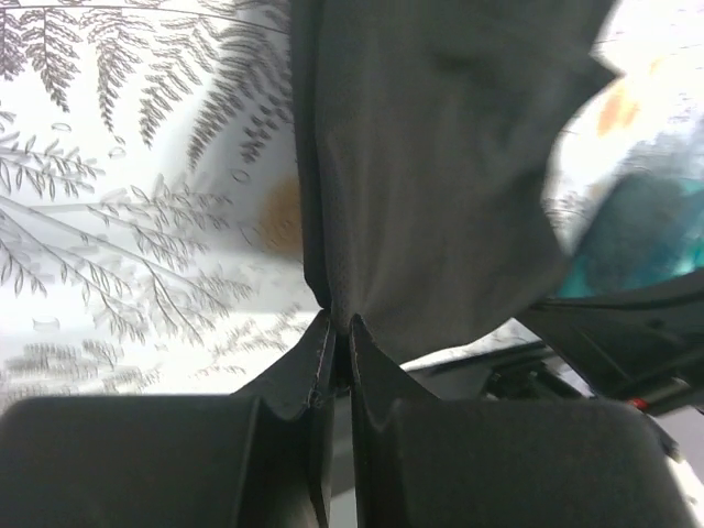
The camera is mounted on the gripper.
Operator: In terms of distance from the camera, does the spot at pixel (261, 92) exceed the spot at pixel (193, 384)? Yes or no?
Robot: No.
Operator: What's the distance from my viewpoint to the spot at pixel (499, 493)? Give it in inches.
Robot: 1.2 inches.
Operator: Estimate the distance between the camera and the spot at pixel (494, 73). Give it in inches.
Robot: 7.8 inches.
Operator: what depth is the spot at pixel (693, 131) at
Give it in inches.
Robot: 18.8 inches.
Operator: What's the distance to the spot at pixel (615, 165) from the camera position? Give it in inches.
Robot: 15.5 inches.
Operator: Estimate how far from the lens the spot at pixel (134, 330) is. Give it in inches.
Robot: 7.0 inches.
